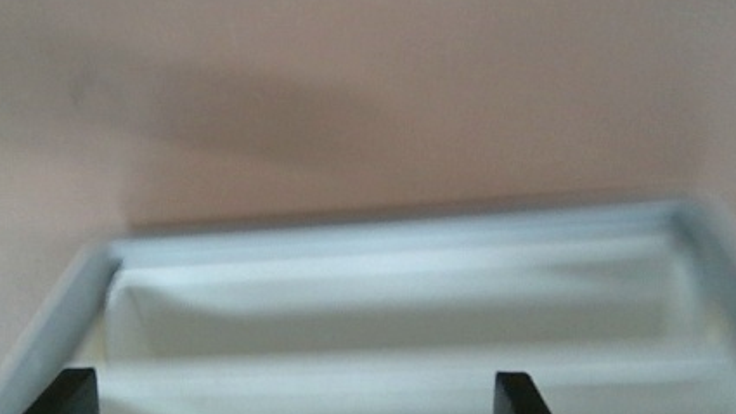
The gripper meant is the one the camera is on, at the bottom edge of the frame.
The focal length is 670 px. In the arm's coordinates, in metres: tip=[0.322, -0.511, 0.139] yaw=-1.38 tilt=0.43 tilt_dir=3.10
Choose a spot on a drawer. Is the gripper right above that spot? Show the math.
Drawer: at (402, 381)
Going straight down, the gripper lands at: (348, 134)
Gap right in the image ~ 0.027 m
Gap up in the image ~ -0.056 m
Image right, in the arm's axes = (cos(yaw), sin(yaw)) = (cos(-1.38), sin(-1.38)) = (0.190, -0.982)
Image up, in the arm's axes = (-sin(yaw), cos(yaw)) = (0.982, 0.190)
Move = gap right * image right + gap up * image up = 0.027 * (0.190, -0.982) + (-0.056) * (0.982, 0.190) = (-0.050, -0.037) m
Target = tip + move = (0.322, -0.511) + (-0.050, -0.037) = (0.272, -0.548) m
Length of the move = sqrt((-0.050)**2 + (-0.037)**2) = 0.062 m
Lined up (within 0.02 m)? 0.062 >= 0.02, so no
